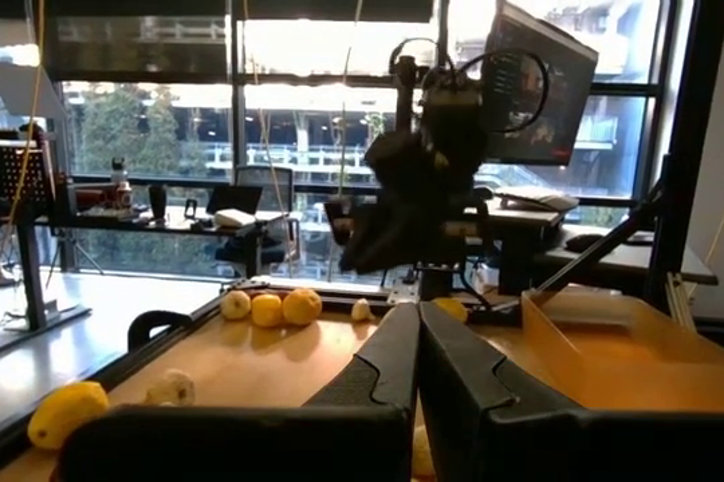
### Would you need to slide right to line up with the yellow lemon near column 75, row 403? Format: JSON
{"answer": false}

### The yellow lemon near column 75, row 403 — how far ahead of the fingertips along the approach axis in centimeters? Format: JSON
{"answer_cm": 21.7}

